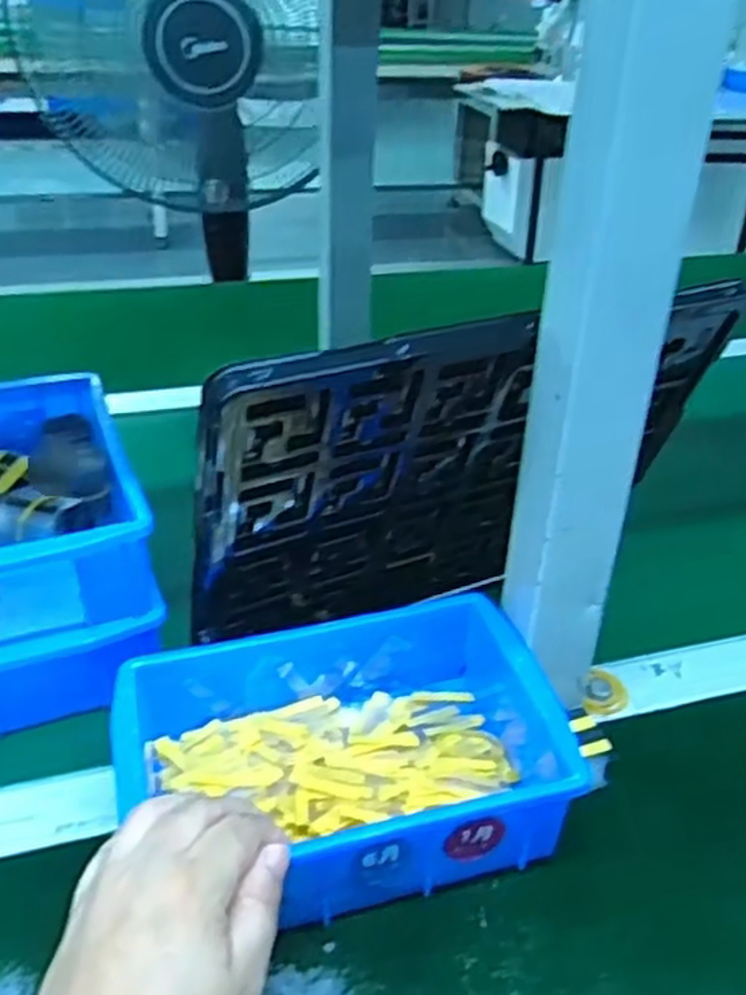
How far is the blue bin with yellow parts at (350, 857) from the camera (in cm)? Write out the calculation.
Endpoints: (118, 812), (570, 722)
True size: about 22.4 cm
Size in pixels = sqrt((570 - 118)^2 + (812 - 722)^2) = 461 px
Focal length: about 880 px
Depth = focal length * true size / size in pixels = 880 * 22.4 / 461 = 42.8 cm
